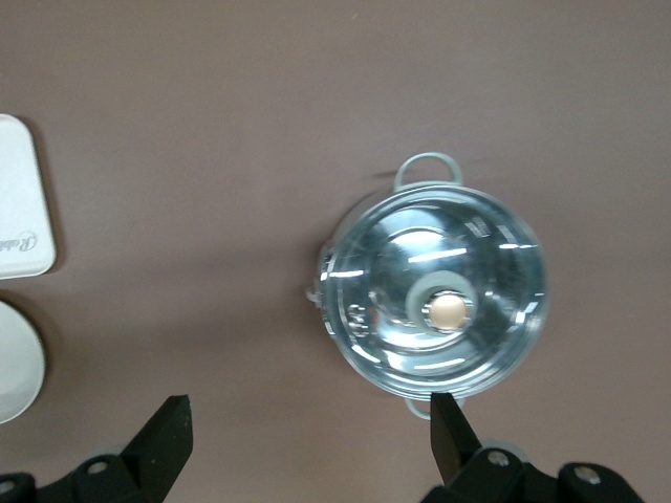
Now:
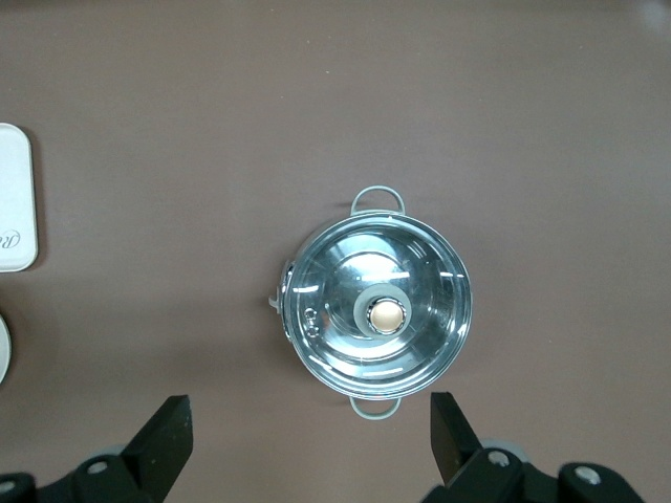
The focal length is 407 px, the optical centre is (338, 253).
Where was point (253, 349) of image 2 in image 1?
[293, 342]
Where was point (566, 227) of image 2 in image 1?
[654, 182]
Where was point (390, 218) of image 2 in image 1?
[442, 191]
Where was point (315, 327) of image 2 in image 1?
[362, 325]
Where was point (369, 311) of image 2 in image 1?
[426, 307]
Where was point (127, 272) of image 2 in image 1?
[151, 268]
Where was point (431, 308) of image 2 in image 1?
[494, 291]
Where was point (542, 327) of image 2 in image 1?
[622, 301]
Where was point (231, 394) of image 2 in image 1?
[273, 390]
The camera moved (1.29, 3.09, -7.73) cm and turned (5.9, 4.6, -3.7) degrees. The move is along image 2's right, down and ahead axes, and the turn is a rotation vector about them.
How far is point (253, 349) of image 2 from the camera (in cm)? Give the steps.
In image 1: (293, 342)
Lens distortion: small
Without the rotation = (293, 342) rotated by (-5.9, -4.6, 3.7) degrees = (250, 384)
Parallax in y = 384 − 349 = 35 px
Pixels from centre = 384 − 253 = 131 px
Depth = (focal length × move down − pixels from centre × move ahead) ÷ parallax = (407 × 3.09 − 131 × (-7.73)) ÷ 35 = (1257.63 − (-1012.63)) ÷ 35 = 2270.26 ÷ 35 = 64.9 cm
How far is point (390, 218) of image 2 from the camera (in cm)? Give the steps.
In image 1: (442, 191)
Lens distortion: small
Without the rotation = (442, 191) rotated by (-5.9, -4.6, 3.7) degrees = (409, 240)
Parallax in y = 240 − 218 = 22 px
Pixels from centre = 240 − 253 = -13 px
Depth = (focal length × move down − pixels from centre × move ahead) ÷ parallax = (407 × 3.09 − (-13) × (-7.73)) ÷ 22 = (1257.63 − 100.49) ÷ 22 = 1157.14 ÷ 22 = 52.6 cm
